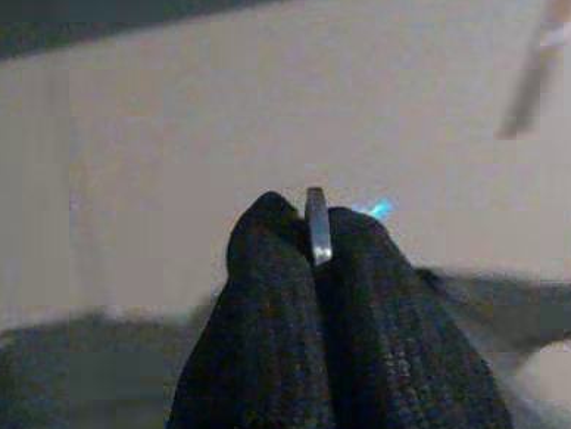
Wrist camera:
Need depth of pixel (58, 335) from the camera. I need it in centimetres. 62.4 centimetres
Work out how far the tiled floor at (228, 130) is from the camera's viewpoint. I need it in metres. 0.605 metres
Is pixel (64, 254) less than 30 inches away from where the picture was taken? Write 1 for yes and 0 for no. 1
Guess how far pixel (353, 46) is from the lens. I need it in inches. 23.2 inches
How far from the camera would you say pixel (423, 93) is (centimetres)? 59.0 centimetres
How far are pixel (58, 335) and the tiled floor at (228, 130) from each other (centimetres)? 28.2 centimetres
